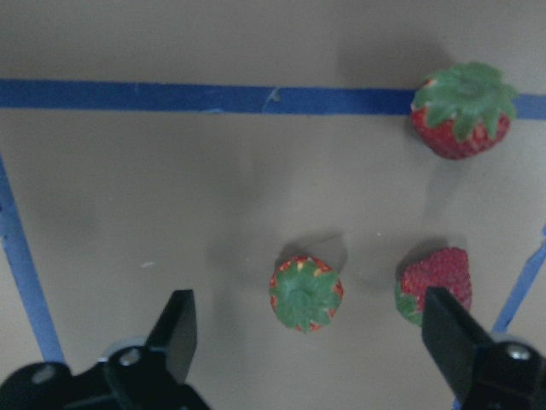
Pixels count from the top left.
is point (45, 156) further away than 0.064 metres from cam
Yes.
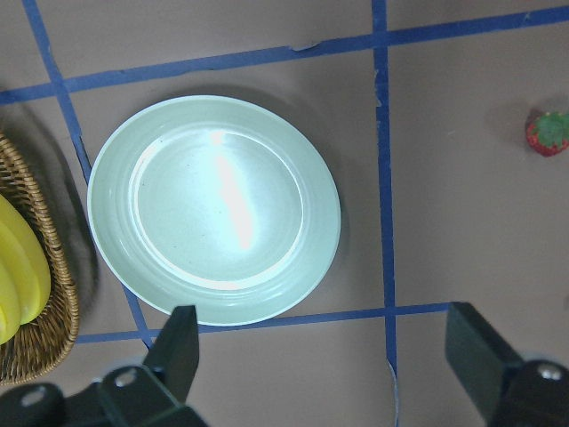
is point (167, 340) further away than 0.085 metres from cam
Yes.
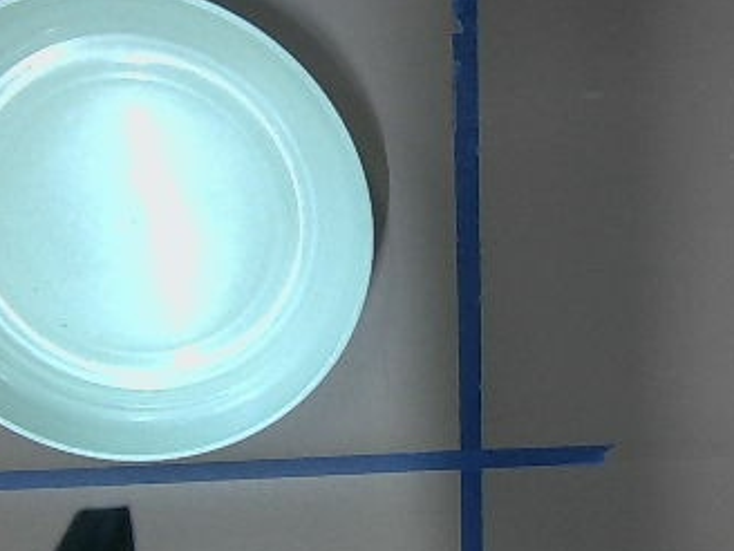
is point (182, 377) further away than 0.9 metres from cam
No.
